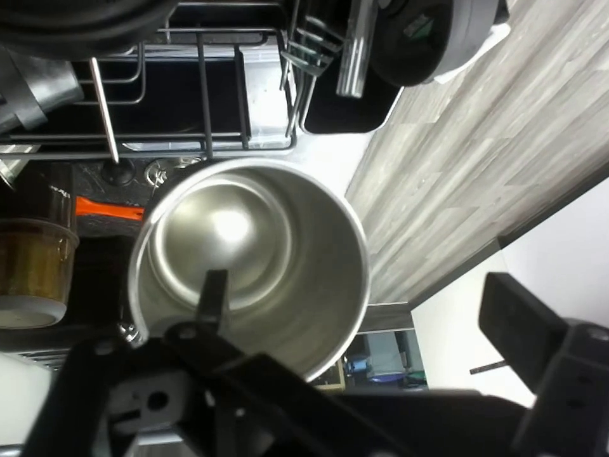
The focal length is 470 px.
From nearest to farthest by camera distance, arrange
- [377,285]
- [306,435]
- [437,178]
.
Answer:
1. [306,435]
2. [437,178]
3. [377,285]

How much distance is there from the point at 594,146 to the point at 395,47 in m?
3.07

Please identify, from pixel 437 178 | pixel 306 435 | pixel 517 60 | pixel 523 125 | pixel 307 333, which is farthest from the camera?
pixel 437 178

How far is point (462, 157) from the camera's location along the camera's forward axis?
269.7cm

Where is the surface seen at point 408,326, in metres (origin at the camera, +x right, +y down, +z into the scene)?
(1.162, 1.109, 5.356)

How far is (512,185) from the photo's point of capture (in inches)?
122.84

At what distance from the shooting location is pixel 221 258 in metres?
0.23

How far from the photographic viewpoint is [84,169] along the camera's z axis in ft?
1.95

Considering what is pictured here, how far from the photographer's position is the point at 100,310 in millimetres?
693

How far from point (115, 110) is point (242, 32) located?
11.2 cm

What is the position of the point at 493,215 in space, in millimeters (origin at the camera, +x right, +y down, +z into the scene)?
(1388, -95, 3547)

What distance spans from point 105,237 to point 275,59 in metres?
0.51

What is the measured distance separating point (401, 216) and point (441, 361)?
208.2 cm

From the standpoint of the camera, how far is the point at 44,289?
47.8cm

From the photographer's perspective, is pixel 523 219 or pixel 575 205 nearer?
pixel 575 205

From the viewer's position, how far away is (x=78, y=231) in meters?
0.71

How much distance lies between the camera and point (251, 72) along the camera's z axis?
14.13 inches

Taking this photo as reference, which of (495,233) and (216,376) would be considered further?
(495,233)

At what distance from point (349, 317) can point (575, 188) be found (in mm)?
3584

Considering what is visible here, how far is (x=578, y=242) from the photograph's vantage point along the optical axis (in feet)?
10.95

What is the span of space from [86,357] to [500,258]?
426.4cm

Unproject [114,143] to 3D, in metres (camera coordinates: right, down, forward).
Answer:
(-0.120, -0.054, 0.287)

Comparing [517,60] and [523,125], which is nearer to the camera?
[517,60]
